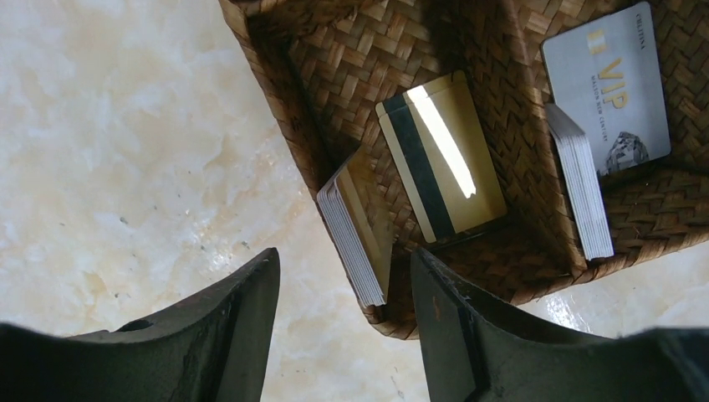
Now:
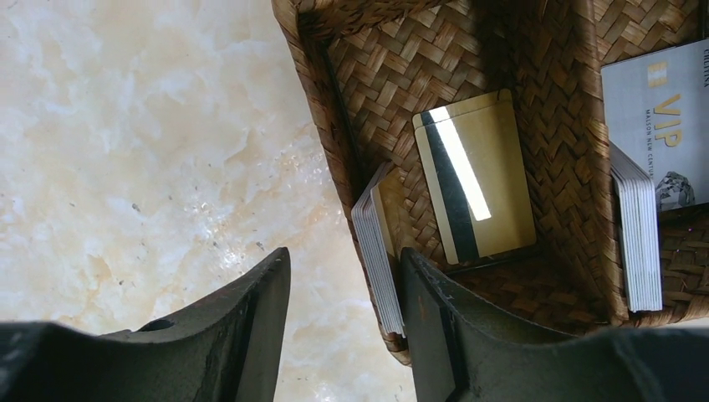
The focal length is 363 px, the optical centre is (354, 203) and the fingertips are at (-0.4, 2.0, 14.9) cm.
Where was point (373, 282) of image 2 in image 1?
[344, 258]
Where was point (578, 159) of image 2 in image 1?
[523, 125]
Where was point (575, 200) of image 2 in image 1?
[528, 164]
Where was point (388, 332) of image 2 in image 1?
[366, 306]
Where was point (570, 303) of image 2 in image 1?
[539, 264]
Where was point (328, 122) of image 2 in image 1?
[289, 115]
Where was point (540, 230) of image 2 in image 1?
[508, 200]
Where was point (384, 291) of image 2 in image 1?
[357, 266]
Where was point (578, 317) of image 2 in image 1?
[544, 274]
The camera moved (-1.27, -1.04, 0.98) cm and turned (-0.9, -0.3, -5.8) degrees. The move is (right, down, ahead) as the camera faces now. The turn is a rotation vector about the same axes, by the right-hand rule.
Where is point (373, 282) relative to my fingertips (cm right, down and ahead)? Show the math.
Match in image 1: (344, 258)
Lens distortion: small
With the camera's turn undone = (344, 258) rotated by (0.9, 0.3, 5.8) degrees = (341, 251)
Parallax in x = 341 − 373 = -32 px
Pixels from centre = 341 − 354 = -13 px
Depth = (focal length × move right − pixels from centre × move ahead) ÷ parallax = (363 × (-1.27) − (-13) × 0.98) ÷ (-32) = (-461.01 − (-12.74)) ÷ (-32) = -448.27 ÷ (-32) = 14.0 cm
Right of the camera = (x − centre x) × depth ÷ focal length = (373 − 354) × 14.0 ÷ 363 = 0.7 cm
Down from the camera = (y − centre y) × depth ÷ focal length = (282 − 203) × 14.0 ÷ 363 = 3.0 cm
Offset = (right, down, depth) − fingertips = (0.7, 3.0, 14.0) − (-0.4, 2.0, 14.9) = (1.1, 1.0, -0.9) cm
If I closed now, would that point be between the fingertips? yes
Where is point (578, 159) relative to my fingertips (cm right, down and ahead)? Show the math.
Match in image 1: (523, 125)
Lens distortion: small
With the camera's turn undone = (523, 125) rotated by (0.9, 0.3, 5.8) degrees = (533, 137)
Parallax in x = 533 − 578 = -45 px
Pixels from centre = 533 − 354 = 179 px
Depth = (focal length × move right − pixels from centre × move ahead) ÷ parallax = (363 × (-1.27) − 179 × 0.98) ÷ (-45) = (-461.01 − 175.42) ÷ (-45) = -636.43 ÷ (-45) = 14.1 cm
Right of the camera = (x − centre x) × depth ÷ focal length = (578 − 354) × 14.1 ÷ 363 = 8.7 cm
Down from the camera = (y − centre y) × depth ÷ focal length = (159 − 203) × 14.1 ÷ 363 = -1.7 cm
Offset = (right, down, depth) − fingertips = (8.7, -1.7, 14.1) − (-0.4, 2.0, 14.9) = (9.1, -3.7, -0.8) cm
If I closed now, would that point be between the fingertips? no
